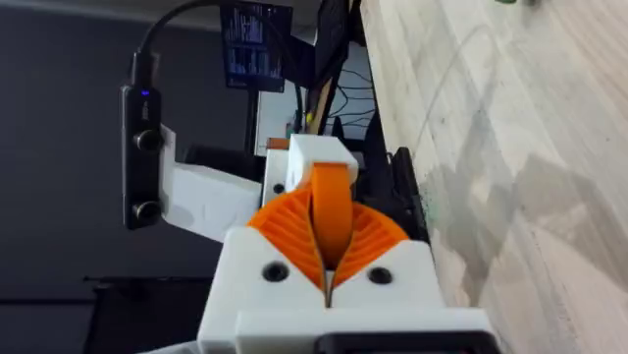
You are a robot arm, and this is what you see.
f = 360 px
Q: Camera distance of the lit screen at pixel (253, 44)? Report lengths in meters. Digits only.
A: 2.016
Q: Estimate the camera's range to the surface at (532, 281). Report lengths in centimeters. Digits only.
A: 25.5
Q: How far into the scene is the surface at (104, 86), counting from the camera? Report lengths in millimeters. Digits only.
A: 2338
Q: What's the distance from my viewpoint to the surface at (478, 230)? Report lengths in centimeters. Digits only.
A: 32.1
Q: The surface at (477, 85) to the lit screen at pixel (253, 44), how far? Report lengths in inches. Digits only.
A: 73.5
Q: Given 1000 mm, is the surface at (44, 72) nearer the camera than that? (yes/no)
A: No
